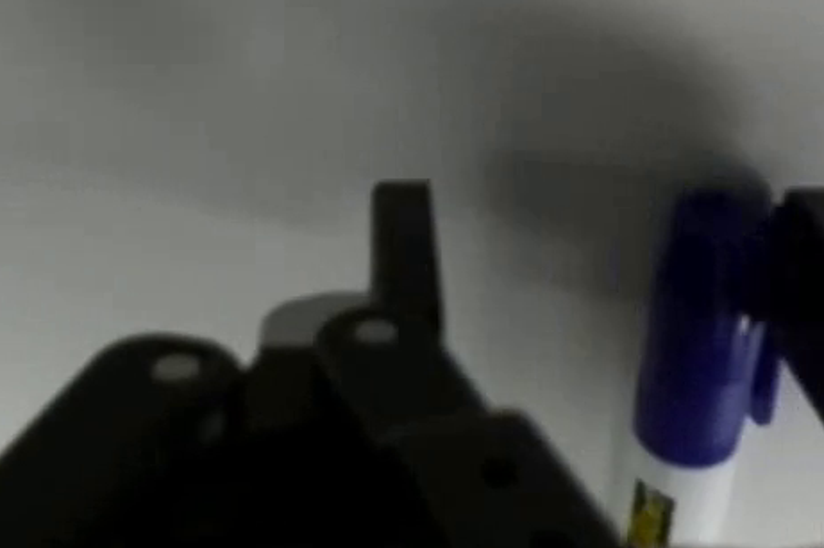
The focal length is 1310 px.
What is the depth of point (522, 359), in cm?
20.8
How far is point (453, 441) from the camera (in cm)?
10.0
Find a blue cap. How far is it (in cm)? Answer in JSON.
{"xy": [706, 359], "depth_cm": 17.5}
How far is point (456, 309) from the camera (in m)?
0.204
